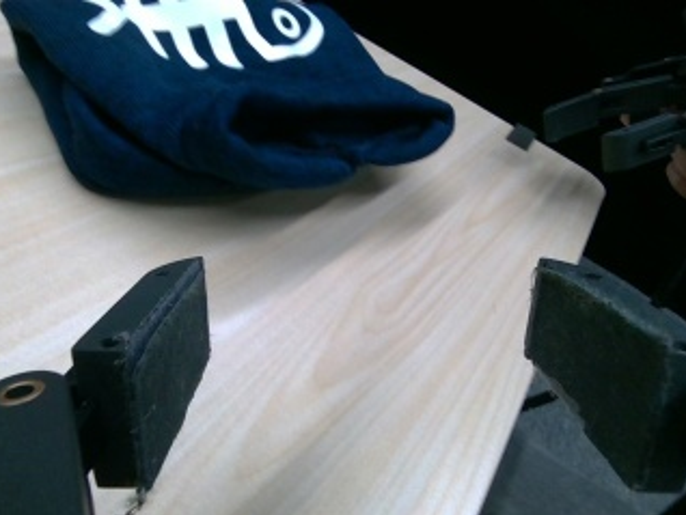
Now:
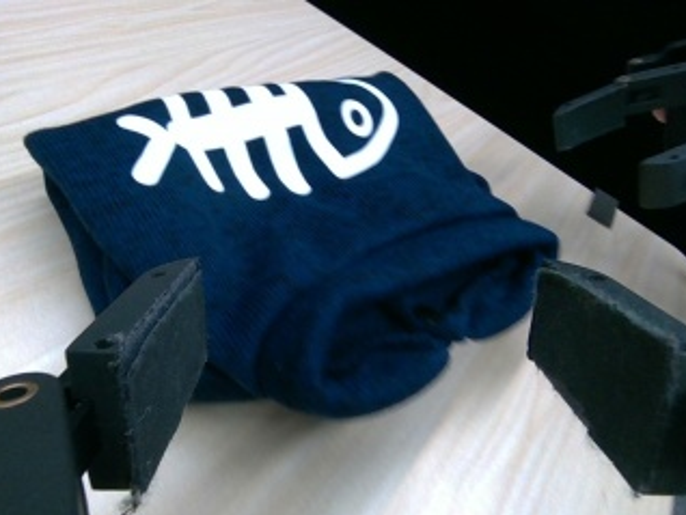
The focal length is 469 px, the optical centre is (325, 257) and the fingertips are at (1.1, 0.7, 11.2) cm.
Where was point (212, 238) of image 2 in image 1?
[155, 77]
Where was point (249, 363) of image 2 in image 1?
[176, 134]
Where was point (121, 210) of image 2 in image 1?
[78, 41]
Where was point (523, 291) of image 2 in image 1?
[418, 141]
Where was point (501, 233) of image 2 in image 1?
[397, 91]
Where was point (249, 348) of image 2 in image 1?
[176, 124]
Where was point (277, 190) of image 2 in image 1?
[213, 64]
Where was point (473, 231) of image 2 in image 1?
[373, 85]
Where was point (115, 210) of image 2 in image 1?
[73, 40]
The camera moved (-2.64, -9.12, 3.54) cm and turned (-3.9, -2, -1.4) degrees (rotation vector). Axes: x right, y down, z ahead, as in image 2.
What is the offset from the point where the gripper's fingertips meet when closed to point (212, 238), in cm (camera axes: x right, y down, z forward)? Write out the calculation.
In image 1: (155, 77)
Lens distortion: small
With the camera's turn undone = (155, 77) rotated by (3.9, 2, 1.4) degrees = (174, 38)
Parallax in y = 38 - 238 = -200 px
Pixels from centre = 38 - 257 = -219 px
Depth = (focal length * move down - pixels from centre * move ahead) / parallax = (469 * (-9.12) - (-219) * 3.54) / (-200) = (-4277.28 - (-775.26)) / (-200) = -3502.02 / (-200) = 17.5 cm
Right of the camera = (x - centre x) * depth / focal length = (212 - 325) * 17.5 / 469 = -4.2 cm
Down from the camera = (y - centre y) * depth / focal length = (238 - 257) * 17.5 / 469 = -0.7 cm
Offset = (right, down, depth) - fingertips = (-4.2, -0.7, 17.5) - (1.1, 0.7, 11.2) = (-5.3, -1.4, 6.3) cm
If I closed now, would that point be between the fingertips? no
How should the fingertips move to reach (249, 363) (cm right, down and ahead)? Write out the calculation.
In image 1: (176, 134)
Lens distortion: small
With the camera's turn undone = (176, 134) rotated by (3.9, 2, 1.4) degrees = (194, 97)
Parallax in y = 97 - 363 = -266 px
Pixels from centre = 97 - 257 = -160 px
Depth = (focal length * move down - pixels from centre * move ahead) / parallax = (469 * (-9.12) - (-160) * 3.54) / (-266) = (-4277.28 - (-566.4)) / (-266) = -3710.88 / (-266) = 14.0 cm
Right of the camera = (x - centre x) * depth / focal length = (249 - 325) * 14.0 / 469 = -2.3 cm
Down from the camera = (y - centre y) * depth / focal length = (363 - 257) * 14.0 / 469 = 3.2 cm
Offset = (right, down, depth) - fingertips = (-2.3, 3.2, 14.0) - (1.1, 0.7, 11.2) = (-3.4, 2.5, 2.8) cm
If I closed now, would that point be between the fingertips? no
